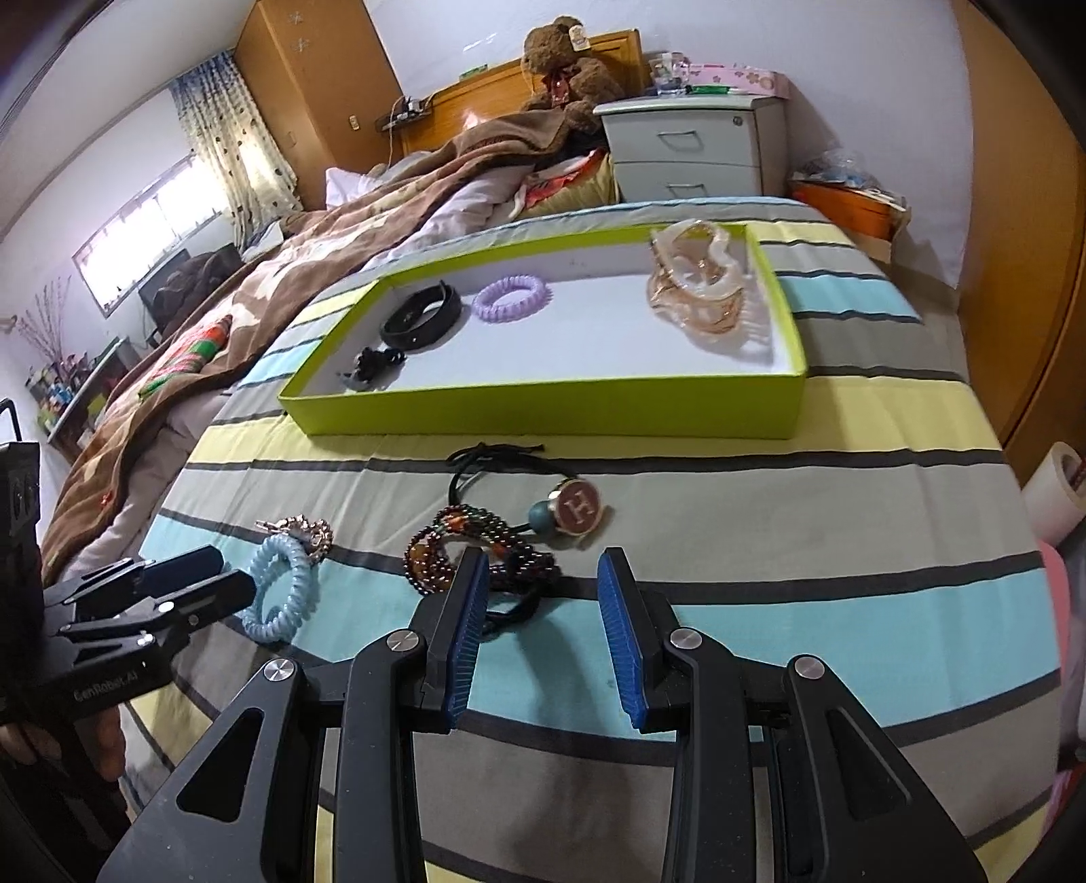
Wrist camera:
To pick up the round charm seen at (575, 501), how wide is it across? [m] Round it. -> 0.02
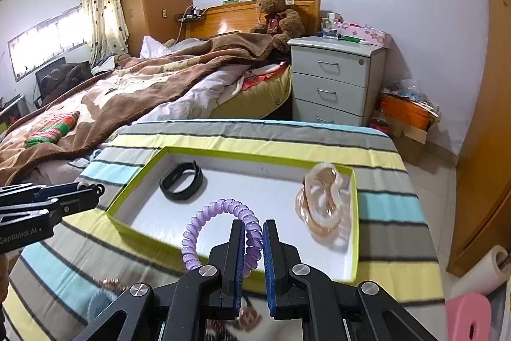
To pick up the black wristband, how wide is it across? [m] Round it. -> 0.06
